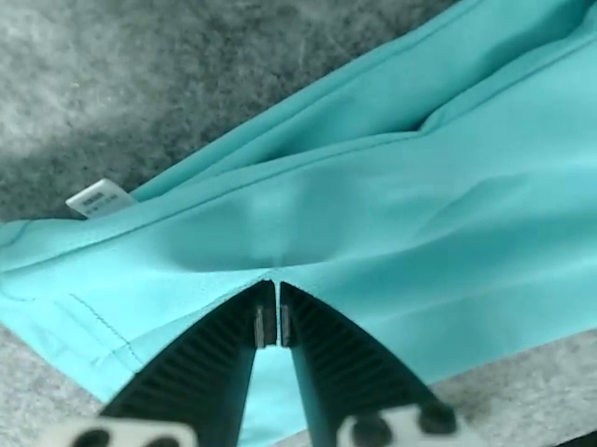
### For the teal shirt @ (420, 206) and the spot at pixel (453, 53), whose distance to the camera is larger?
teal shirt @ (420, 206)

### For the spot at pixel (402, 210) and the spot at pixel (522, 51), whose distance to the camera is larger?
spot at pixel (402, 210)

### Give the depth of the spot at pixel (252, 326) relative to the camera. (Unit: inches) Number only.
4.5

### How far does the spot at pixel (206, 86) lie from the point of view of this shot, in inches? Number only.
4.4

### Compute the depth of the spot at pixel (54, 125) in camera coordinates. (Unit: inches) Number only.
4.5

### How far does the camera sit from the spot at pixel (413, 54), in inches? Number only.
4.1

